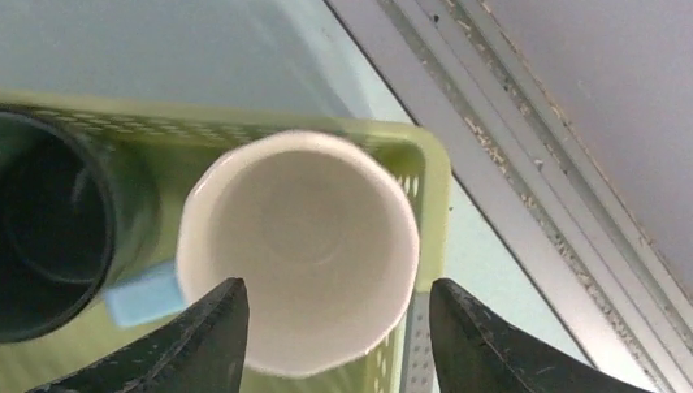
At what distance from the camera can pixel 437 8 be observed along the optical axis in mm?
323

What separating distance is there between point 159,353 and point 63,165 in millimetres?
229

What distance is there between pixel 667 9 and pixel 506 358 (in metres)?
0.180

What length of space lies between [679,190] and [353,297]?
0.596 feet

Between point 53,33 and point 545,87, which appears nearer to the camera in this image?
point 53,33

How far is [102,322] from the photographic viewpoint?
0.963ft

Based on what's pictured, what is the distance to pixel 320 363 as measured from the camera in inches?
7.47

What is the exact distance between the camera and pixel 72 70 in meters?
0.291

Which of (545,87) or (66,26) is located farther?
(545,87)

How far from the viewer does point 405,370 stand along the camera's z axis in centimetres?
22.3

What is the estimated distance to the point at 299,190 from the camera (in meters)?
0.293

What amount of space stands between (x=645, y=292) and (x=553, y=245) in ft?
0.222

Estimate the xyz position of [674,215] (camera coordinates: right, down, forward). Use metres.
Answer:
(0.176, 0.010, 0.301)

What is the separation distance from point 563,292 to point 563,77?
12.2 centimetres

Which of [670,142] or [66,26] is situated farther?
[66,26]

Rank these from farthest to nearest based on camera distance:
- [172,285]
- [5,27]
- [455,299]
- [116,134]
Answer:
[5,27], [116,134], [172,285], [455,299]

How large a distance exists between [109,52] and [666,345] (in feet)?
1.190

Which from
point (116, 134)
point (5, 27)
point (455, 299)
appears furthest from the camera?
point (5, 27)

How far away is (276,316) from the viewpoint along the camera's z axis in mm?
216

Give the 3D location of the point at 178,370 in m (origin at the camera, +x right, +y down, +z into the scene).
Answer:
(-0.026, 0.027, 0.084)

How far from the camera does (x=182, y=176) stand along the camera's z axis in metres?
0.294

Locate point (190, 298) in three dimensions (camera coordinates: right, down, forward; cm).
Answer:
(-5.2, 3.4, 18.5)

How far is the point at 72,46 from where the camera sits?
0.954 ft
